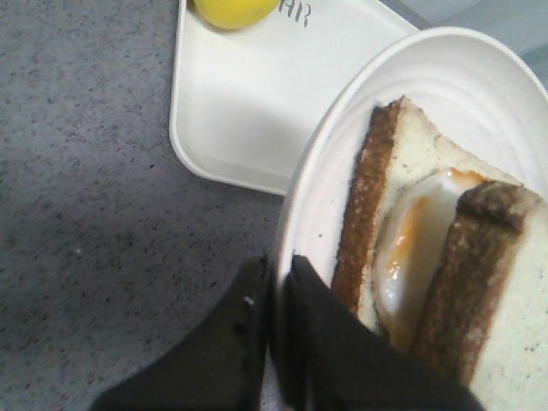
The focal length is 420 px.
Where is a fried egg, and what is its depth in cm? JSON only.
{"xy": [419, 248], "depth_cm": 13.7}
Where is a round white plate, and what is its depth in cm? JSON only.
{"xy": [462, 77], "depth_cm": 17.9}
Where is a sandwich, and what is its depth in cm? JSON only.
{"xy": [368, 215], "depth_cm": 14.5}
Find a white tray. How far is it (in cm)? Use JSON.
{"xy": [258, 103], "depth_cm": 35.4}
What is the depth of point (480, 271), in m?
0.118
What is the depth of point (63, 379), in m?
0.220
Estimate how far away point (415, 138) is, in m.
0.152
